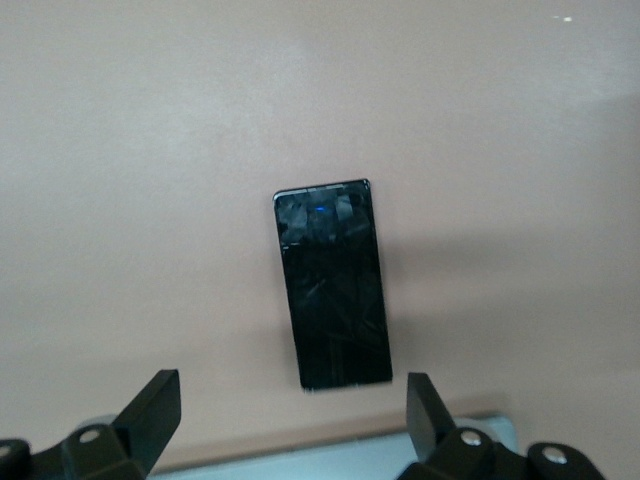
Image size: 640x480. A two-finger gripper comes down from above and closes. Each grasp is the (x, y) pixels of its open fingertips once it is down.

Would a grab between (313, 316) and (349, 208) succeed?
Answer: No

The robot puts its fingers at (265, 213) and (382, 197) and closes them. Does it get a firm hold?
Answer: No

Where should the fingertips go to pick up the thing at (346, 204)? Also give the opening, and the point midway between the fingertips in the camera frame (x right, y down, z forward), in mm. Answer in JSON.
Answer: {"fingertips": [[275, 297], [393, 281]], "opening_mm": 90, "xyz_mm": [9, 36, 293]}

